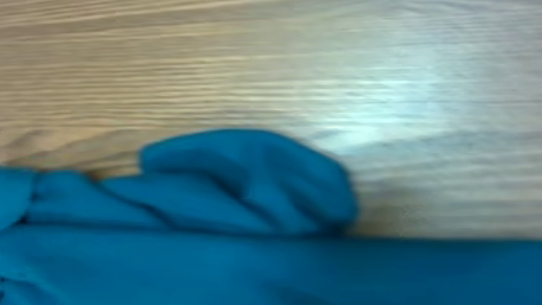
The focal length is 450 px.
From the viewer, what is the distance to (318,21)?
1.091 ft

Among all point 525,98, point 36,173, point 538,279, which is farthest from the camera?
point 36,173

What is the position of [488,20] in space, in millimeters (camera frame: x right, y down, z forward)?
(141, -86, 307)

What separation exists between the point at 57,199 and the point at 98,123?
0.234ft

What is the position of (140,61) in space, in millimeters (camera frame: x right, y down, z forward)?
(-106, -73, 365)

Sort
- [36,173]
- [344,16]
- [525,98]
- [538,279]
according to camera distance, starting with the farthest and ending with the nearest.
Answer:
[36,173]
[344,16]
[525,98]
[538,279]

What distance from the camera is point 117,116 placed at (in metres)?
0.368

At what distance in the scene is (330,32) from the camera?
33.1 centimetres

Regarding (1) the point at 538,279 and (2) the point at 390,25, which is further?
(2) the point at 390,25

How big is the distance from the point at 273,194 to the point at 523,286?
0.160m

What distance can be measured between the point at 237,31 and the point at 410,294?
222 millimetres

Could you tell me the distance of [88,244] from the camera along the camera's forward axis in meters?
0.327

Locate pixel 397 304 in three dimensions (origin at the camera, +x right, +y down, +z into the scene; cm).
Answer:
(7.9, 9.6, 28.3)

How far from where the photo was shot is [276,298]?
11.68 inches

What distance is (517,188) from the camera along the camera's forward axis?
30.0cm

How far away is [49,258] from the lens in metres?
0.334

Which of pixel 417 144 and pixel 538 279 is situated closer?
pixel 538 279

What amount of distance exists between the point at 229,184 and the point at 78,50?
18.1 cm

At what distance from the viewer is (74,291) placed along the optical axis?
1.082 ft

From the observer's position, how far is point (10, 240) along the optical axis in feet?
1.101

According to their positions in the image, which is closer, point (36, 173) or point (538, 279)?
point (538, 279)

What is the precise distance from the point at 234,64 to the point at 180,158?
0.270ft

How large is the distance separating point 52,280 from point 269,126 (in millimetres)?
205
